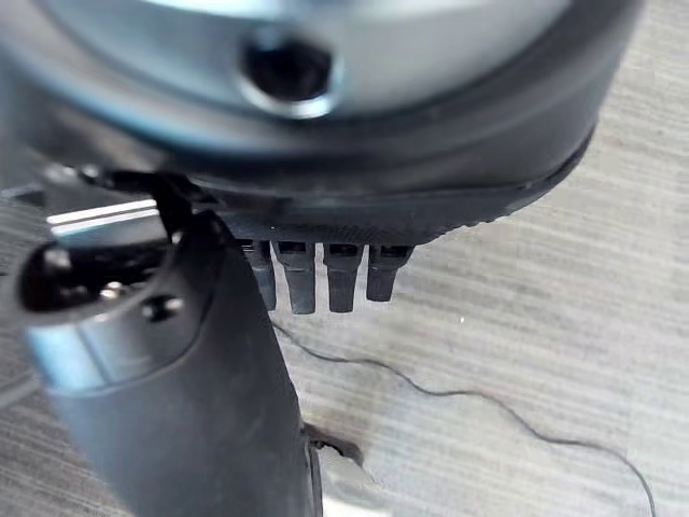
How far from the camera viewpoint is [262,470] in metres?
0.07

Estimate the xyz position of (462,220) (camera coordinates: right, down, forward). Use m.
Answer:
(0.029, -0.012, 0.079)

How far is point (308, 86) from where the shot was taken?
0.05 metres

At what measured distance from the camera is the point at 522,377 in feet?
2.15

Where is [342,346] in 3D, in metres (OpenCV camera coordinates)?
(-0.002, 0.155, 0.667)

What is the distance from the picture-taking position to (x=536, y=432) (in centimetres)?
63.7

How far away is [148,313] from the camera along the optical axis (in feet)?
0.16

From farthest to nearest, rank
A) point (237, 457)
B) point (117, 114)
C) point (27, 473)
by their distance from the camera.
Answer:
point (27, 473) > point (237, 457) > point (117, 114)

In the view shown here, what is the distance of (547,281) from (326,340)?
486mm

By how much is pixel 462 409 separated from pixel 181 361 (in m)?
0.70

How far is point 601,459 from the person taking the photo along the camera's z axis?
628 millimetres

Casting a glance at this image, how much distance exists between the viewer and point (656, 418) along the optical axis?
0.65m

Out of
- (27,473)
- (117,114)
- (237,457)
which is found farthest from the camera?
(27,473)

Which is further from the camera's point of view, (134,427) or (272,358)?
(272,358)

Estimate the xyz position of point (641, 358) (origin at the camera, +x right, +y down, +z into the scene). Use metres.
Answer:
(0.613, 0.178, 0.665)

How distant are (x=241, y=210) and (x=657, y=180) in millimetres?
1023

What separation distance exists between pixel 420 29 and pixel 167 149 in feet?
0.13

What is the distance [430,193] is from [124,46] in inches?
2.15

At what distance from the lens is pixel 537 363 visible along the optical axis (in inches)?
26.06

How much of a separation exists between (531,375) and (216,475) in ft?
2.42

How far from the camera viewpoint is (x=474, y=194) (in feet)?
0.23

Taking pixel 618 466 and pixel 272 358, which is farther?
pixel 618 466

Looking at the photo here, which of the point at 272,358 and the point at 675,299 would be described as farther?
the point at 675,299
